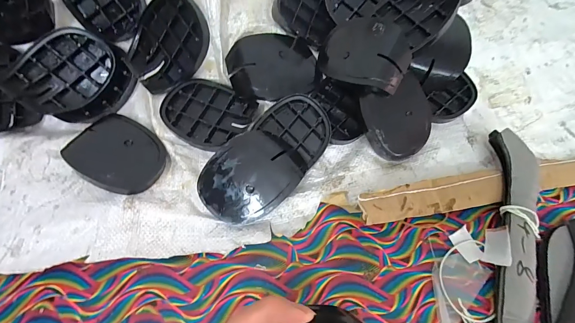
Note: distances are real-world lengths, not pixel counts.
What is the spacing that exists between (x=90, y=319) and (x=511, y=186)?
18.44 inches

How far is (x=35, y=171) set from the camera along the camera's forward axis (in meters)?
0.336

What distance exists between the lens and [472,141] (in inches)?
15.09

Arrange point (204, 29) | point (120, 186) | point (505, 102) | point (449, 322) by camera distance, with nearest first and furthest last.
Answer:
point (449, 322), point (120, 186), point (204, 29), point (505, 102)

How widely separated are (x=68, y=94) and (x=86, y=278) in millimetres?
234

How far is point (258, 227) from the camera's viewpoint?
32.1 cm

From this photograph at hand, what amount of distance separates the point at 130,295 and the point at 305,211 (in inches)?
7.88

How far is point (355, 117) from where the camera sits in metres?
0.389

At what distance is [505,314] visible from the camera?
28.3 centimetres

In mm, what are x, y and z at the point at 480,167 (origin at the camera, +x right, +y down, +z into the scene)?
(246, 8, 368)

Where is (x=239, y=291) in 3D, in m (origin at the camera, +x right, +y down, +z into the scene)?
(-0.050, 0.133, 0.296)

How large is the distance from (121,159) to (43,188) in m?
0.090

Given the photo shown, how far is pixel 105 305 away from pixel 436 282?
33.7 centimetres

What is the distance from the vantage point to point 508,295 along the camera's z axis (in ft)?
0.953

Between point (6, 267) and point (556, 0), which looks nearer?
point (6, 267)

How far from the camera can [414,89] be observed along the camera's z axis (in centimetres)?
37.4

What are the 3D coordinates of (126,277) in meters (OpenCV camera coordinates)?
(-0.166, 0.121, 0.299)

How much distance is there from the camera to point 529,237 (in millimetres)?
313

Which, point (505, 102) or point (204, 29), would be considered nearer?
point (204, 29)

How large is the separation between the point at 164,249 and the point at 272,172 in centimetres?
14.1

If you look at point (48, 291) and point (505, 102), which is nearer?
point (48, 291)

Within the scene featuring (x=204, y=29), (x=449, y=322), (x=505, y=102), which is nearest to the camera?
(x=449, y=322)

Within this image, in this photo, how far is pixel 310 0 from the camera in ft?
1.391
